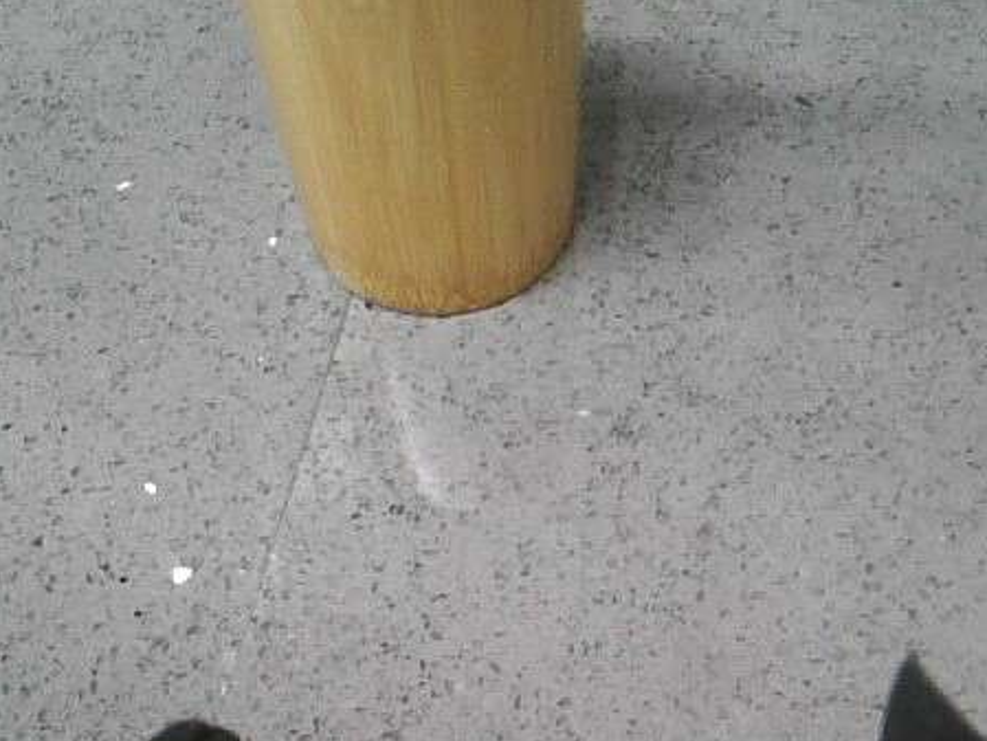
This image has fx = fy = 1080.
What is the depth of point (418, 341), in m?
0.307
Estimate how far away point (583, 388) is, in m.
0.299
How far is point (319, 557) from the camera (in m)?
0.277
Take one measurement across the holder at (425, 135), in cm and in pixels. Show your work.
True size ≈ 7.5 cm
Opposite edges: (289, 153), (577, 153)
Size in the image = 577 - 289 = 288 px
